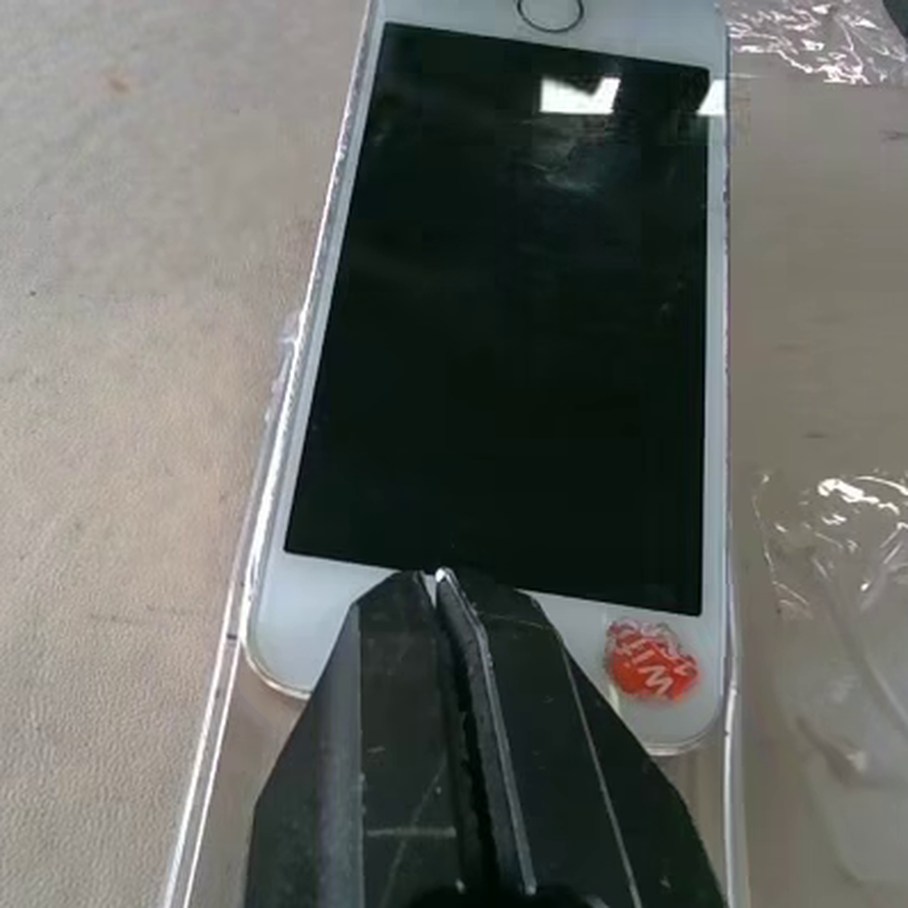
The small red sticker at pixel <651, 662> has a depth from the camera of 105 mm.
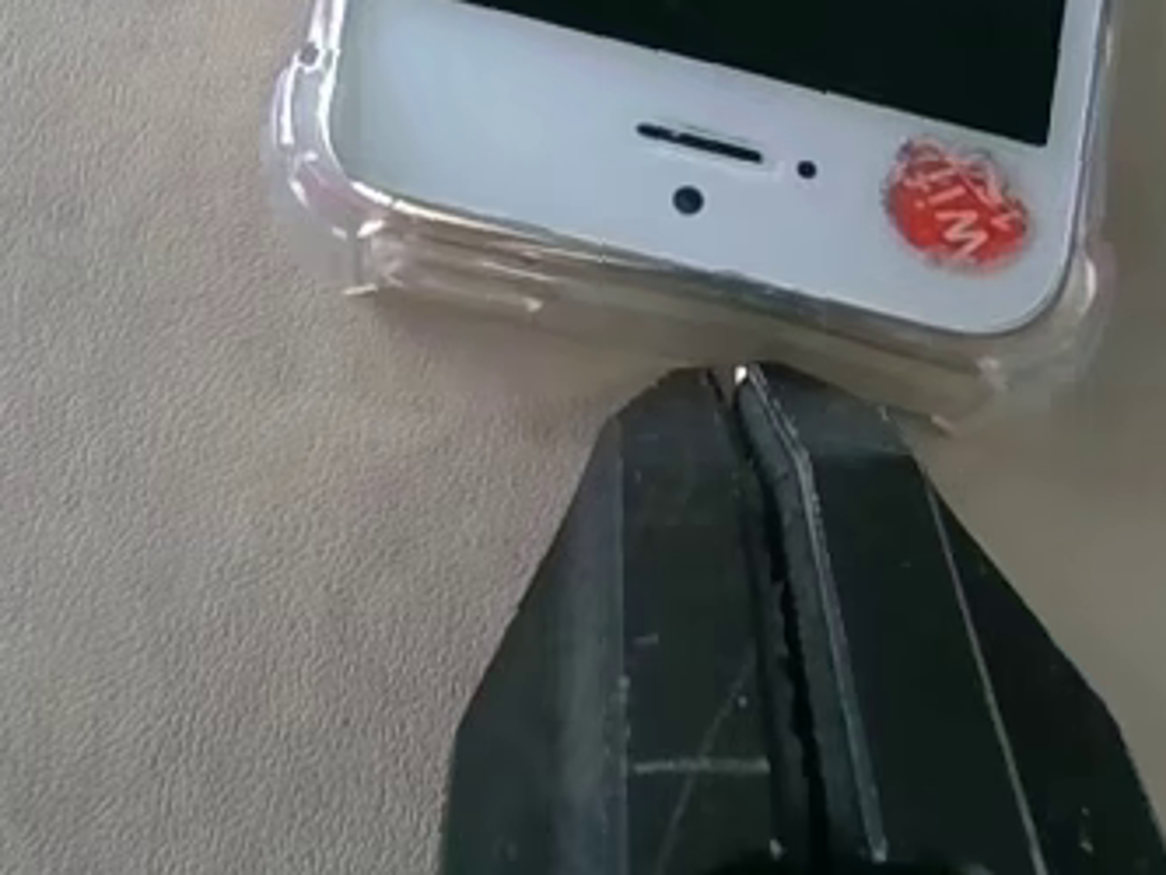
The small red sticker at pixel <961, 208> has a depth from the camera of 102 mm.
